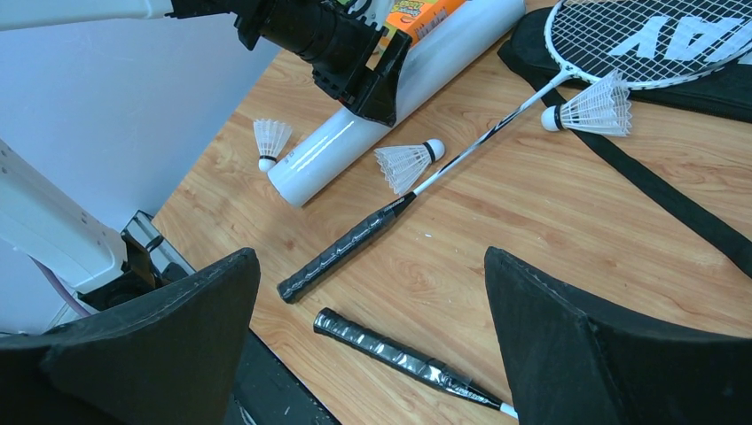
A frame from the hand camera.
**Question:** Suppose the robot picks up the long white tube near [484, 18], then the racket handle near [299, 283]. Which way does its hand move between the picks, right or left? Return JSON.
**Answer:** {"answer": "left"}

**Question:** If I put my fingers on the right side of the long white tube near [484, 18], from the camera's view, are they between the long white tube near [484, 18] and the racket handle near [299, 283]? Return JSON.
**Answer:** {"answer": "no"}

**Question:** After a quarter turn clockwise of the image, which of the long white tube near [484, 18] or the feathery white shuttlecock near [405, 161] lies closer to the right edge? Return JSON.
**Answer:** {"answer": "the long white tube"}

